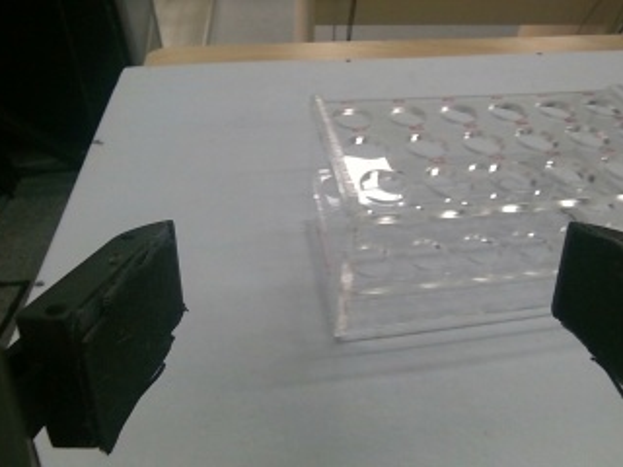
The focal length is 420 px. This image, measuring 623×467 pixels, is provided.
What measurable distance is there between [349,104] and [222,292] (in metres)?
0.10

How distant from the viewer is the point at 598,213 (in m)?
0.16

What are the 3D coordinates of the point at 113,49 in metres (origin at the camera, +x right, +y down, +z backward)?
(-0.587, -0.547, -1.266)

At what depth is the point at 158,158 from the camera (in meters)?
0.28

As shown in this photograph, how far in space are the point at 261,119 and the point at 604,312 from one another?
0.890 feet

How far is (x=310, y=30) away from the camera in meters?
1.53

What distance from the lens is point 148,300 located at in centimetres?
7.8

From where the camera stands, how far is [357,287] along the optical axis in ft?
0.56

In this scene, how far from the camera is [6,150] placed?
4.298ft

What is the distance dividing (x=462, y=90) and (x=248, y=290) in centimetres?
27.2

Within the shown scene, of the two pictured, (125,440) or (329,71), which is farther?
(329,71)

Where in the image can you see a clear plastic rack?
(497, 185)

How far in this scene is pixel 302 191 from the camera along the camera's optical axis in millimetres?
255

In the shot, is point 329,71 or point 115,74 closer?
point 329,71

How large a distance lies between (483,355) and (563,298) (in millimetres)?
93

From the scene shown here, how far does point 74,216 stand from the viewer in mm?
234

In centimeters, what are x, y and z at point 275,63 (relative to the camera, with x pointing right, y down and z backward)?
(-3.3, -15.6, -38.8)

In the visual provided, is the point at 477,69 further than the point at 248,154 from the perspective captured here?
Yes
